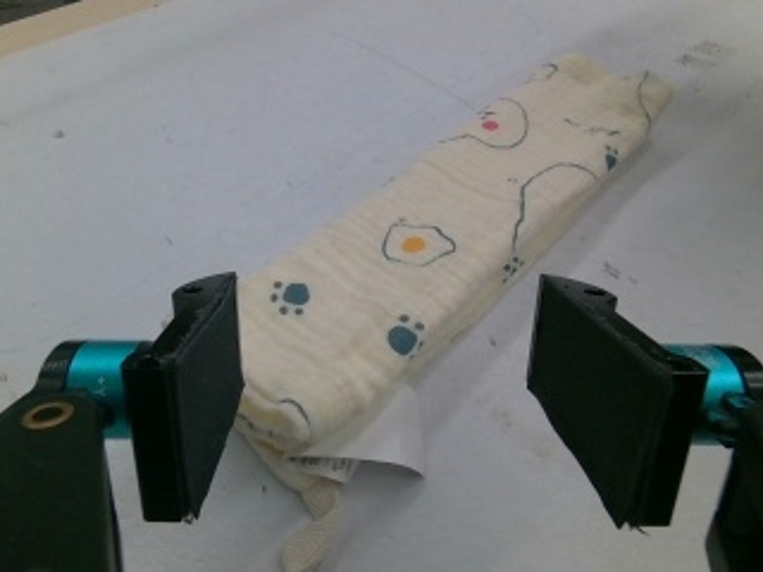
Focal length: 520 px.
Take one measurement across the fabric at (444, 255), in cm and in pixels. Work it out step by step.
Physical size ≈ 6.8 cm
Edges: (378, 192), (494, 302)
Size in the image = √((494 - 378)² + (302 - 192)²) = 160 px
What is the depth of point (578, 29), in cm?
38.1
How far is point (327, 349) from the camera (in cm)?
17.1
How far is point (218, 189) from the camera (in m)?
0.255
